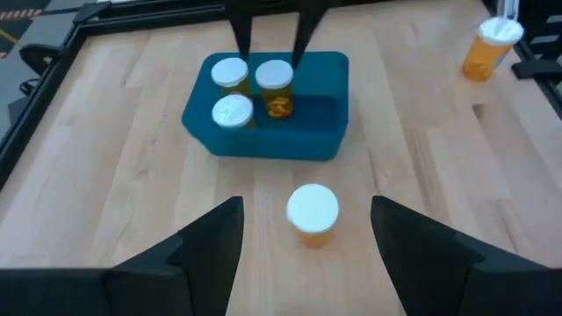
Could you tell me whether the bottle located at (x=274, y=71) would fit into a gap 0.05 metres wide?

Yes.

What is the real-world size of the bottle located at (x=274, y=71) at its longest?

Approx. 0.074 metres.

What's the 3D distance the bottle located at (x=274, y=71) to the blue bin located at (x=301, y=137)?

Approx. 0.097 metres.

Distance of the bottle located at (x=274, y=71) from the lens?

Approx. 0.338 metres.

